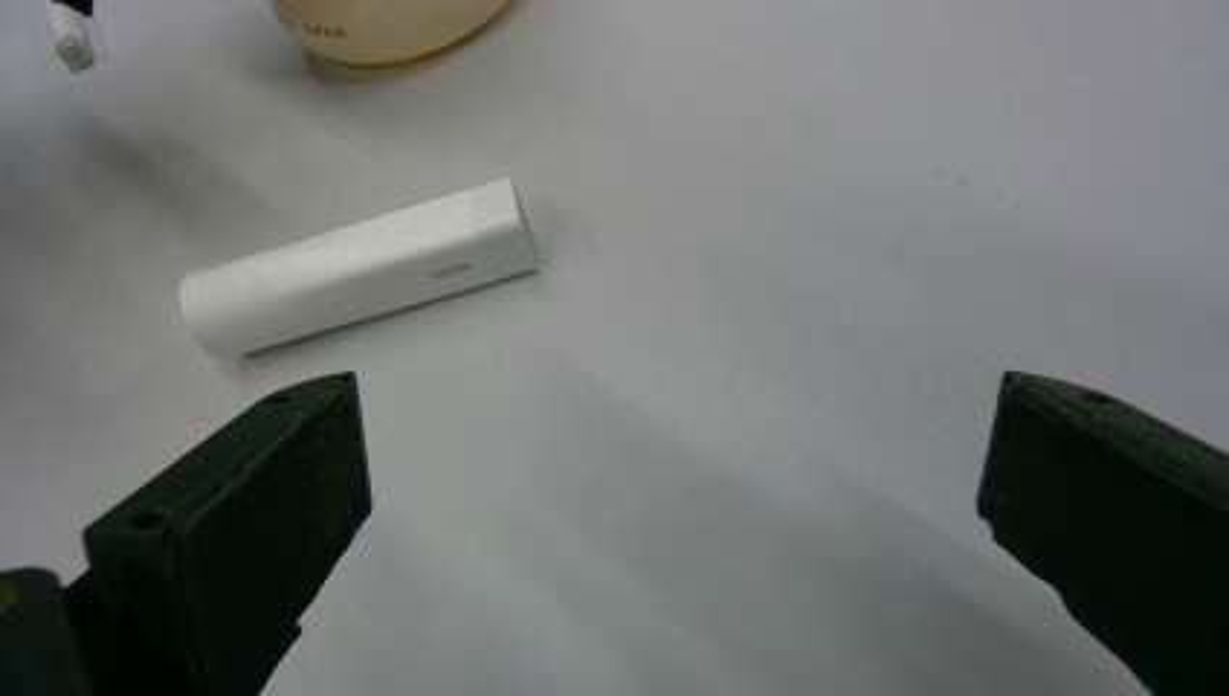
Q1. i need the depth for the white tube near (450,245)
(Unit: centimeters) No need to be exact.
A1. 16 centimeters

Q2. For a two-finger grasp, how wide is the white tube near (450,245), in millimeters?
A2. 24 millimeters

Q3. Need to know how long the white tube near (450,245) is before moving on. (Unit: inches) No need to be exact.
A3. 4 inches

